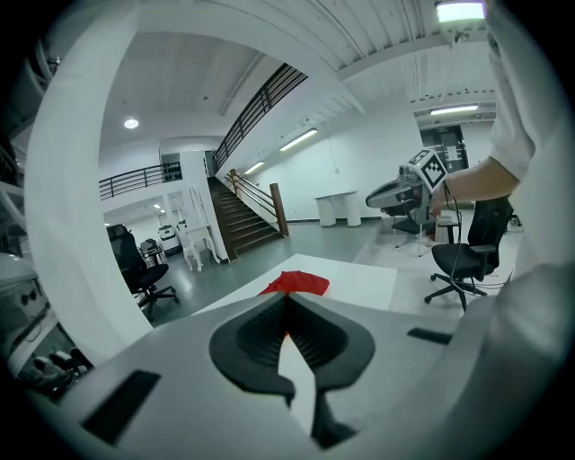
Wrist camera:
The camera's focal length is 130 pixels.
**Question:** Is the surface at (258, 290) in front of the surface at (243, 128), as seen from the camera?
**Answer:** yes

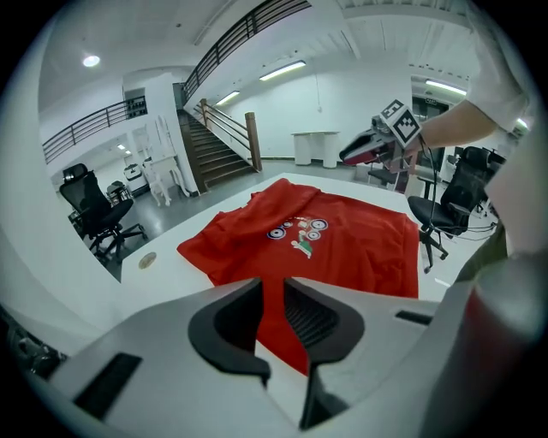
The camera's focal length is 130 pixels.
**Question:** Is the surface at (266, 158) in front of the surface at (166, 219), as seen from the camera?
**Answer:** no

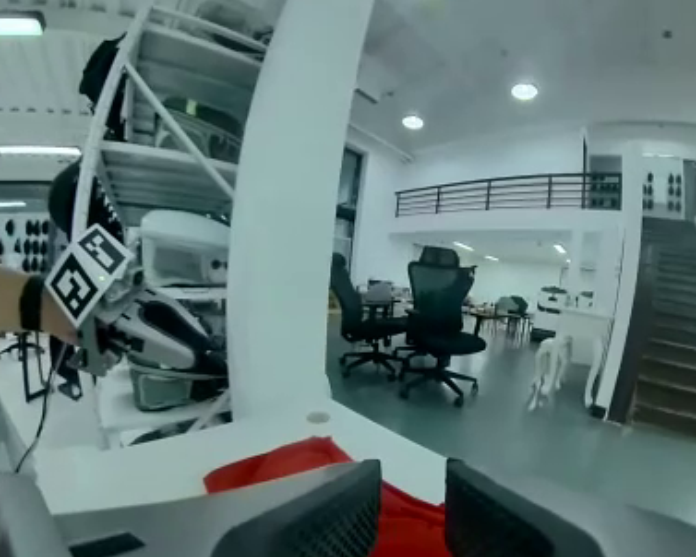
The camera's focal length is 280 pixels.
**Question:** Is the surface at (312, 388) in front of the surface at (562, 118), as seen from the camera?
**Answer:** yes

